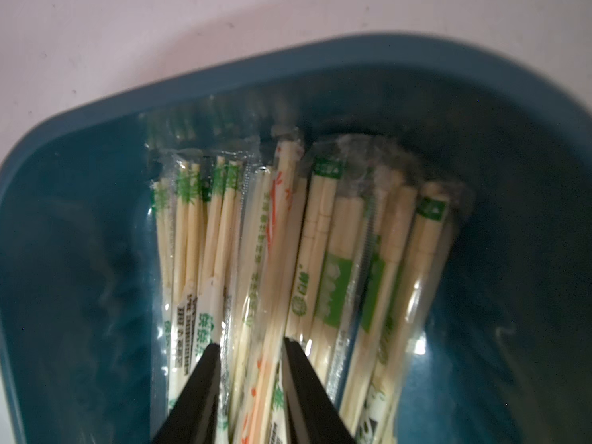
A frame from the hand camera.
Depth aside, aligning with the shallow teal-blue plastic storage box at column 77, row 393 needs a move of 7.8 centimetres to the left and 3.2 centimetres down.
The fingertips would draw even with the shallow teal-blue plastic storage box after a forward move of 0.6 centimetres.
